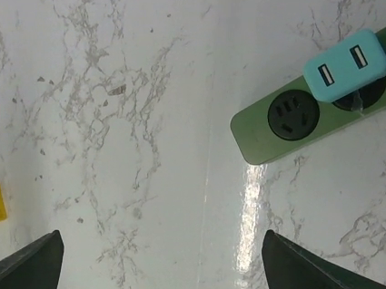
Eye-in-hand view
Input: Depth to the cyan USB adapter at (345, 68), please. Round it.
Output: 0.20m
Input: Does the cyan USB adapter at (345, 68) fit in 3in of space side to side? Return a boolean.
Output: true
